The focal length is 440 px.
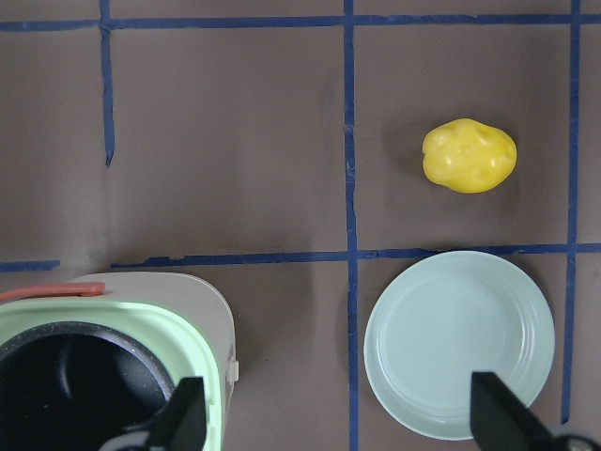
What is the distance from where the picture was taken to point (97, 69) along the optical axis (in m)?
0.44

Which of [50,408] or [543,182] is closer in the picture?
[50,408]

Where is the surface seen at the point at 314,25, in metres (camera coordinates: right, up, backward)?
(0.012, 0.202, -0.442)

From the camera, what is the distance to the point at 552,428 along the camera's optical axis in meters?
0.49

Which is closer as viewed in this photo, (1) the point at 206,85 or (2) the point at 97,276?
(2) the point at 97,276

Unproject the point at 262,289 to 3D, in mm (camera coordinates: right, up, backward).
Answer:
(-42, -68, -461)

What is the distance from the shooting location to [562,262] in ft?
1.55

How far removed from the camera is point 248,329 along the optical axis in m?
0.46

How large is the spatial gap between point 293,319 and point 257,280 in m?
0.06

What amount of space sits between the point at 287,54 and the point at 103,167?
0.22 m

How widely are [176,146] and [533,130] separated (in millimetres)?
373

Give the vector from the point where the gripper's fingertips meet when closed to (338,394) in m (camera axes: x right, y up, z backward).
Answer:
(0.027, -0.125, -0.314)

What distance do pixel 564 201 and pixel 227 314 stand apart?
37.2 centimetres

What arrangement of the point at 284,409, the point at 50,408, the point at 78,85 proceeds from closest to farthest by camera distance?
the point at 50,408
the point at 78,85
the point at 284,409

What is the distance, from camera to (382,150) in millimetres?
455

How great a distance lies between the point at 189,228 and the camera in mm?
453

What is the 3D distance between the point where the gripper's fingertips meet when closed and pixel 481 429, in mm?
51

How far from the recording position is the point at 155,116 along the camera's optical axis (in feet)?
1.46

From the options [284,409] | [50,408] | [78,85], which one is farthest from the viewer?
[284,409]

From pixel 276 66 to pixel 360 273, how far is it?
0.23 metres

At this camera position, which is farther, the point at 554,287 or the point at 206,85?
the point at 554,287

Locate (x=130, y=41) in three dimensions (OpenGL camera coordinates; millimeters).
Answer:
(-173, 184, -437)

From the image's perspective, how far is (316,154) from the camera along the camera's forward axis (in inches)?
17.82

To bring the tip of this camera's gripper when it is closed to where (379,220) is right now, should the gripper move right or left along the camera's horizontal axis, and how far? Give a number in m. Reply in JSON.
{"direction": "right", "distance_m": 0.070}

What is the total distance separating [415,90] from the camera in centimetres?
45.1

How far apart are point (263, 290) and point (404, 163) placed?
0.20 m

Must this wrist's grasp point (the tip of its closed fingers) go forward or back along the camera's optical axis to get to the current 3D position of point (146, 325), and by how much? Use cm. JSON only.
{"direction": "forward", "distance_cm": 11.9}
